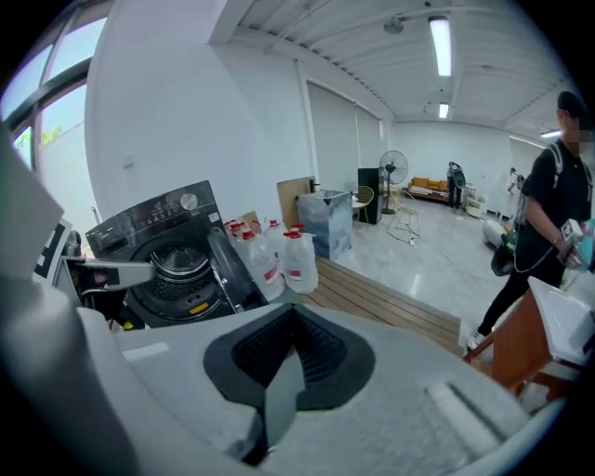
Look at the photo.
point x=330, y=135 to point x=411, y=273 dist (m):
2.32
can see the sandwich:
no
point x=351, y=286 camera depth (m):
1.11
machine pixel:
x=171, y=248
